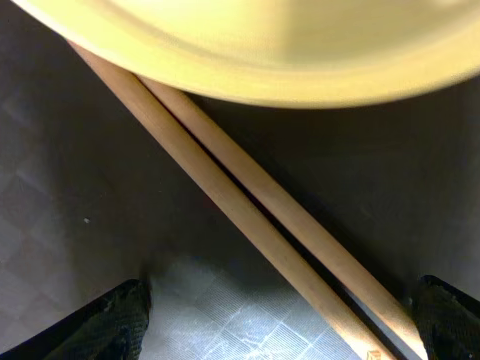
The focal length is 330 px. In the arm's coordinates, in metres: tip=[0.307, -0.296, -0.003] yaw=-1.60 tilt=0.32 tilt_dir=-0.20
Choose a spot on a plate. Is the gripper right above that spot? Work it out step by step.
Plate: pixel (271, 53)
Where the gripper would land: (273, 288)
Offset right in the image: about -0.002 m
Offset up in the image: about 0.067 m
Image right, in the arm's axes = (cos(yaw), sin(yaw)) = (cos(-1.60), sin(-1.60)) = (-0.029, -1.000)
Image up, in the arm's axes = (-sin(yaw), cos(yaw)) = (1.000, -0.029)
Move = offset right * image right + offset up * image up = -0.002 * (-0.029, -1.000) + 0.067 * (1.000, -0.029) = (0.067, 0.000) m
Target = tip + move = (0.307, -0.296) + (0.067, 0.000) = (0.374, -0.296) m
Length of the move = sqrt(0.067^2 + 0.000^2) = 0.067 m
Lined up (within 0.02 m)? 0.067 >= 0.02, so no
